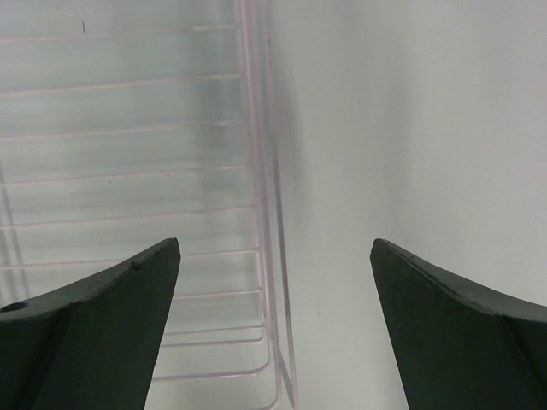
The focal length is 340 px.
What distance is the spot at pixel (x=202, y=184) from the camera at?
9.9 in.
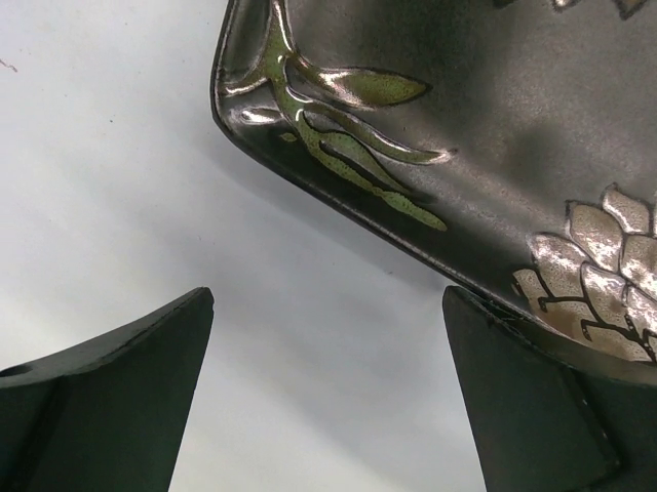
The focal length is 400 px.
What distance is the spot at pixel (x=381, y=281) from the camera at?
6.5 in.
